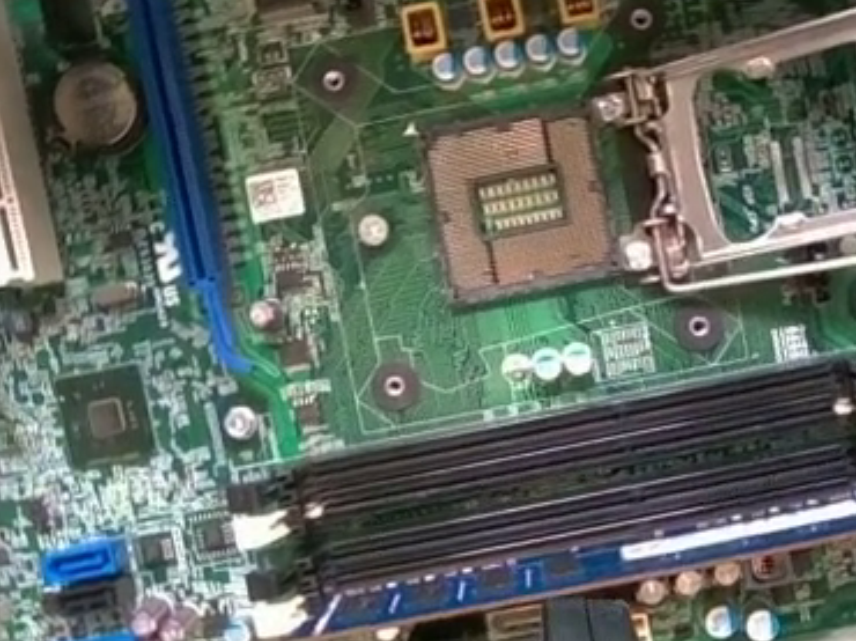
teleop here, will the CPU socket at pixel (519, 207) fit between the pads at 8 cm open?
yes

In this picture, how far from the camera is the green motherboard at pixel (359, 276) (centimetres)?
22.2

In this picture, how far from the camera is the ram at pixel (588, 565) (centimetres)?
20.3

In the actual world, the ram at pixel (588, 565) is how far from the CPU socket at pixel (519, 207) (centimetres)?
8.5

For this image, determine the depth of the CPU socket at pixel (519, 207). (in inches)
8.7

